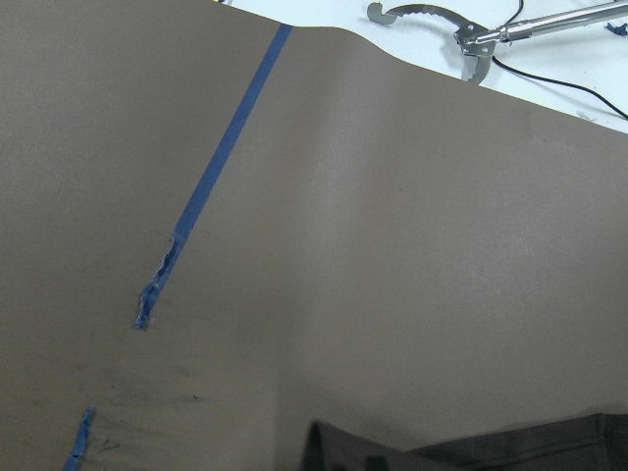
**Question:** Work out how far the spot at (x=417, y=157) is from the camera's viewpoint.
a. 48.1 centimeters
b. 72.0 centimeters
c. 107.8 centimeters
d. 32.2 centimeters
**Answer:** d. 32.2 centimeters

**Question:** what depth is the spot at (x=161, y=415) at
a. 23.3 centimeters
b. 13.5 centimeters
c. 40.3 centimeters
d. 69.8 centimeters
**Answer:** a. 23.3 centimeters

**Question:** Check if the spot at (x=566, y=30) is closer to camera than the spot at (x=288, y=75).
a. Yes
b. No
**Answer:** b. No

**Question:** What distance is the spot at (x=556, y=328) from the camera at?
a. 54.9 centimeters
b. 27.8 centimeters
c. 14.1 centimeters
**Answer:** b. 27.8 centimeters

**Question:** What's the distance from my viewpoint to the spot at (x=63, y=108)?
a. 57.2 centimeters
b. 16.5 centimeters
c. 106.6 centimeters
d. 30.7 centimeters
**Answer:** d. 30.7 centimeters

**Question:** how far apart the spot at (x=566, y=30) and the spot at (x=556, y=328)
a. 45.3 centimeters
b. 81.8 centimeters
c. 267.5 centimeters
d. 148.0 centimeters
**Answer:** a. 45.3 centimeters

